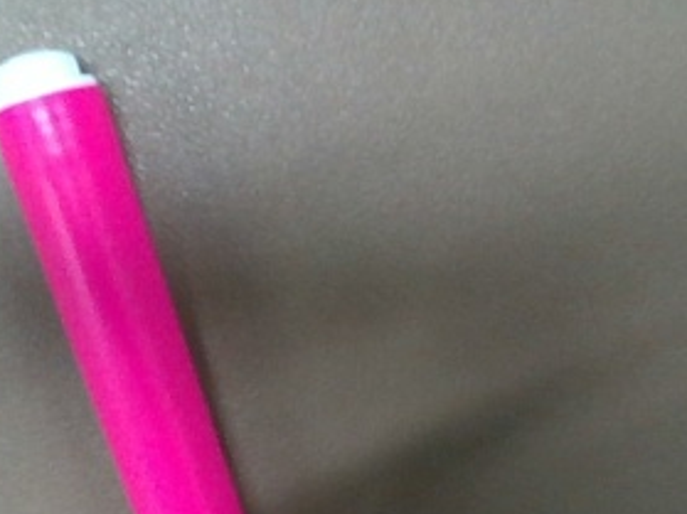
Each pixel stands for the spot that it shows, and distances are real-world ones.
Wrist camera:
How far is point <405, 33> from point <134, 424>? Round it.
3in
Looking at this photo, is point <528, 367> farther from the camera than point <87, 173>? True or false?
True
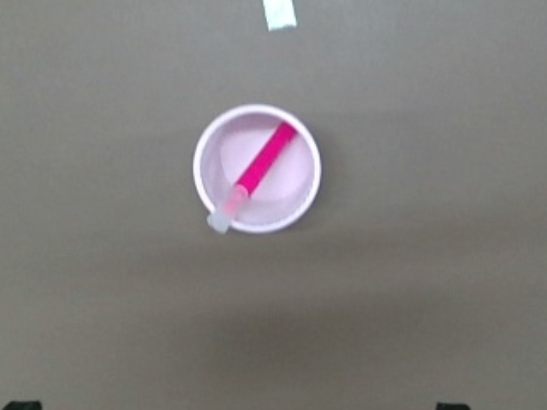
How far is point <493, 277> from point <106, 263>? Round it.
13in
